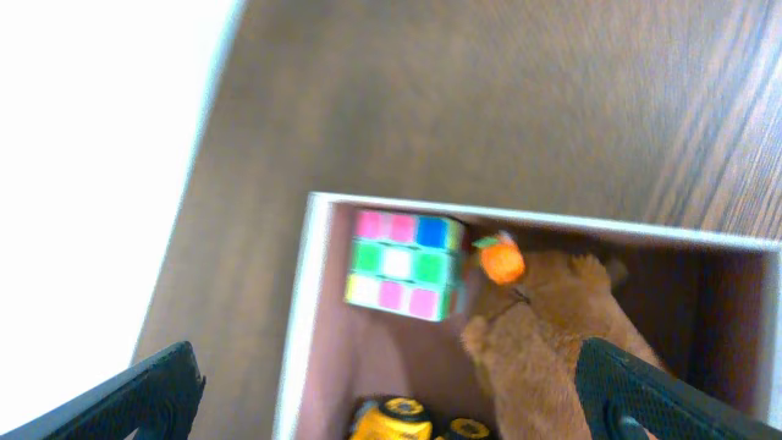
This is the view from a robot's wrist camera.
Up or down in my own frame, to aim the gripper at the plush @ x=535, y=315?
down

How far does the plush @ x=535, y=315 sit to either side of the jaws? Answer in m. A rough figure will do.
right: 0.06 metres

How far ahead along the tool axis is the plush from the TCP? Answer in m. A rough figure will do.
about 0.06 metres

